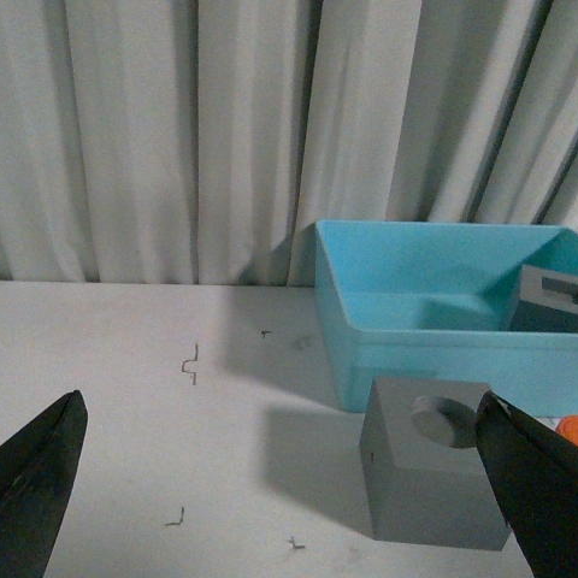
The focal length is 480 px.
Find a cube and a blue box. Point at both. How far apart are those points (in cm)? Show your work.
Cube: pixel (429, 493), depth ≈ 31.4 cm
Blue box: pixel (413, 295), depth ≈ 63.5 cm
Difference across the image ≈ 17.3 cm
Depth difference = 63.5 − 31.4 = 32.1 cm
Straight-line distance = √(difference across the image² + depth difference²) = √(17.3² + 32.1²) = 36.5 cm
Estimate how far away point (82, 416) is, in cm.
10.0
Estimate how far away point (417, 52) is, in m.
0.51
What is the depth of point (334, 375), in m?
0.48
